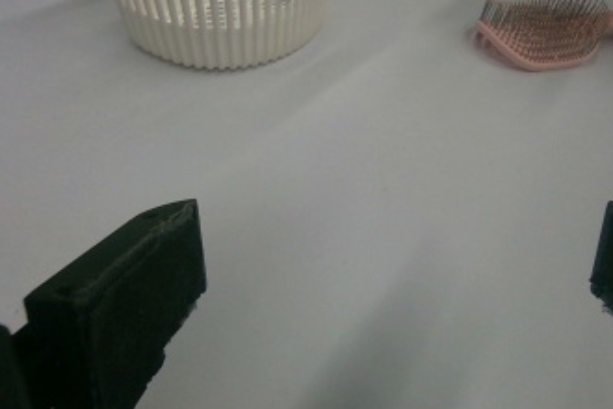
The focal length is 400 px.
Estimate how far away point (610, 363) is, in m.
0.175
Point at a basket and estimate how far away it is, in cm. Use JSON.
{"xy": [218, 12], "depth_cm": 22.9}
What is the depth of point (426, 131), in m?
0.258
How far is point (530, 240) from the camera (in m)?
0.213
